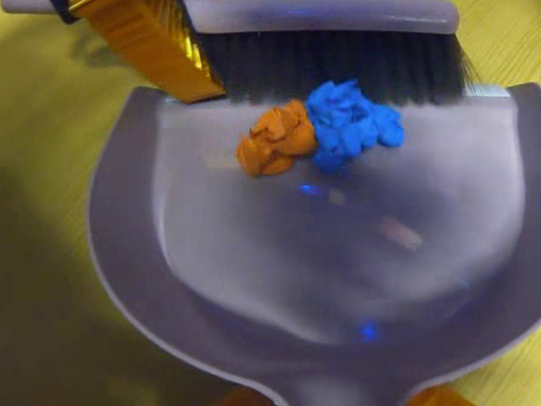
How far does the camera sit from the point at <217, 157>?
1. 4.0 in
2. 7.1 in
2. 7.1 in
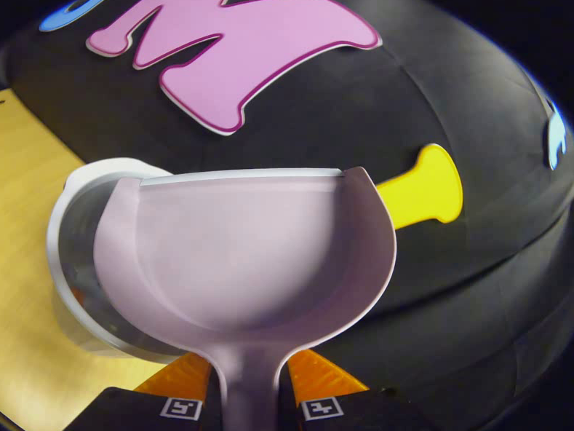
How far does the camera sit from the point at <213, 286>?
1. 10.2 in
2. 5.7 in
2. 5.7 in
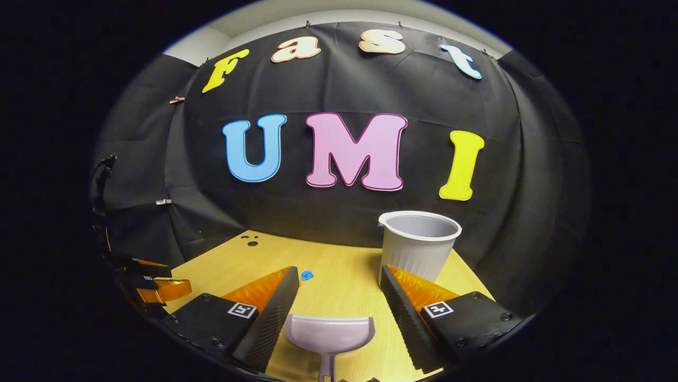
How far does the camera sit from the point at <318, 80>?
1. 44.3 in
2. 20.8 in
2. 20.8 in
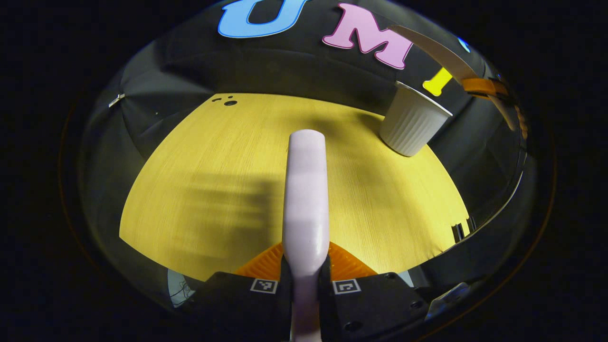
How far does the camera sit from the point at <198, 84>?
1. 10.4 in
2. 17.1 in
2. 17.1 in
